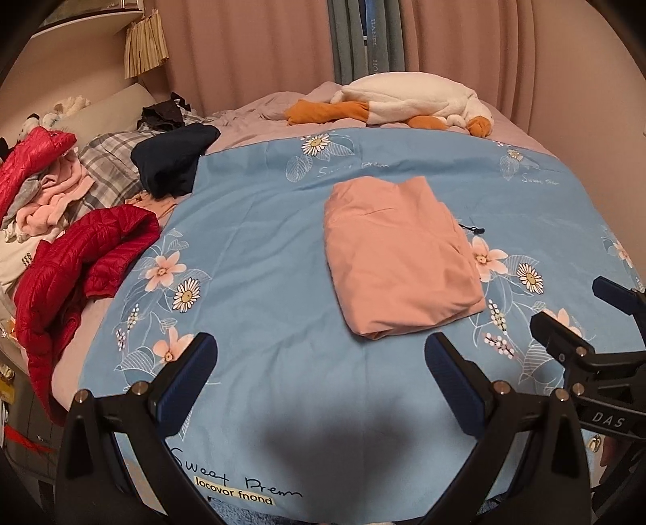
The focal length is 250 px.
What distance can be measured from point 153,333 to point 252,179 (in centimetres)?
39.9

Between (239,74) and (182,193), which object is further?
(239,74)

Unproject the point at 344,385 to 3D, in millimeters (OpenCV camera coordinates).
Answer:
(23, 119, 231)

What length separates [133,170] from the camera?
1.762 feet

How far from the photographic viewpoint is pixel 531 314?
0.236 meters

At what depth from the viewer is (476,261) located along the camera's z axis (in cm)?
30.6

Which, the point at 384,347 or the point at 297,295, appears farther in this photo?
the point at 297,295

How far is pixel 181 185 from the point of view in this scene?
0.515m

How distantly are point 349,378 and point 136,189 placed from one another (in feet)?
2.377

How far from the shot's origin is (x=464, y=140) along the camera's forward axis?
49.1 cm

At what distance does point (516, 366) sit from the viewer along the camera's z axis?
0.659 ft

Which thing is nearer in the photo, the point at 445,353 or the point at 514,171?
the point at 445,353

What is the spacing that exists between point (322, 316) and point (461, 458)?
0.225m

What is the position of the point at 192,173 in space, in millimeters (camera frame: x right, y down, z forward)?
(-322, -234, 536)

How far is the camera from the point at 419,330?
0.258m

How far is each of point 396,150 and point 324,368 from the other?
461 millimetres

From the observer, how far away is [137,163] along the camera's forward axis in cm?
44.1

